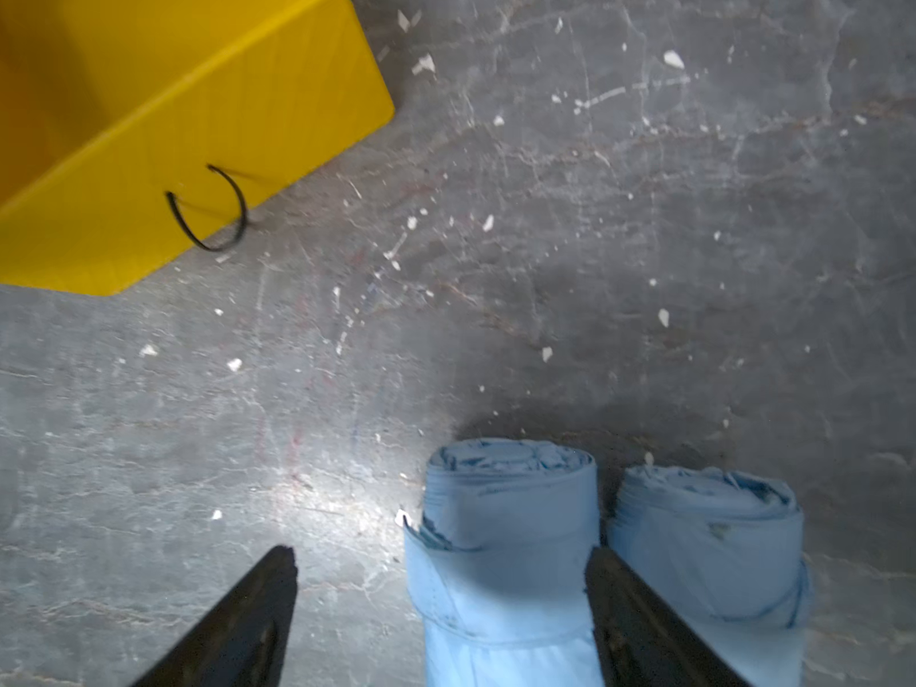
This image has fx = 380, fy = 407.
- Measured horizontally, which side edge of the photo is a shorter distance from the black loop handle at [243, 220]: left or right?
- Left.
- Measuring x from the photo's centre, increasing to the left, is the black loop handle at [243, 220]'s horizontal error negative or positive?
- Positive.
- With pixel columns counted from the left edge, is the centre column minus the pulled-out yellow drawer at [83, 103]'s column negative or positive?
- Positive.
